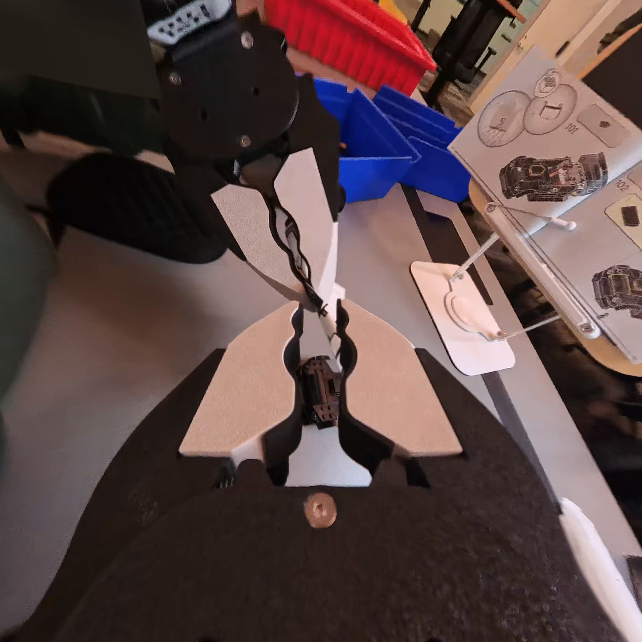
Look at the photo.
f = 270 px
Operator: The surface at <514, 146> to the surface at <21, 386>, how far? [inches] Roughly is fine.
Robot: It comes to 22 in.
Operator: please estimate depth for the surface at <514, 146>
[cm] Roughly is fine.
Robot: It's 34 cm away.
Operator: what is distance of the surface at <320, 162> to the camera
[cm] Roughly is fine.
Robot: Depth: 15 cm.
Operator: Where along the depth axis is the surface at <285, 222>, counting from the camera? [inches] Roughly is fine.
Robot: It's about 16 in away.
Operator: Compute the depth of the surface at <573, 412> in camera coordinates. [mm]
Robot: 1702 mm or so.
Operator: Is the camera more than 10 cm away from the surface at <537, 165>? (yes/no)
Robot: yes
